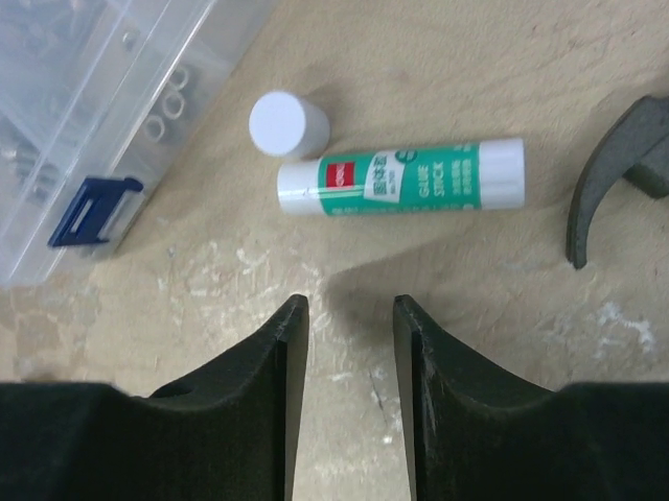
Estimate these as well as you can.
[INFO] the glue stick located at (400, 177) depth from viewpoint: 5.1 inches
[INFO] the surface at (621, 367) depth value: 5.2 inches
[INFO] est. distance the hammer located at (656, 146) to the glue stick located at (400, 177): 2.6 inches
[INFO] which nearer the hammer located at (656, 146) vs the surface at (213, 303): the hammer located at (656, 146)
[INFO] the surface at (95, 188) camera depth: 5.6 inches
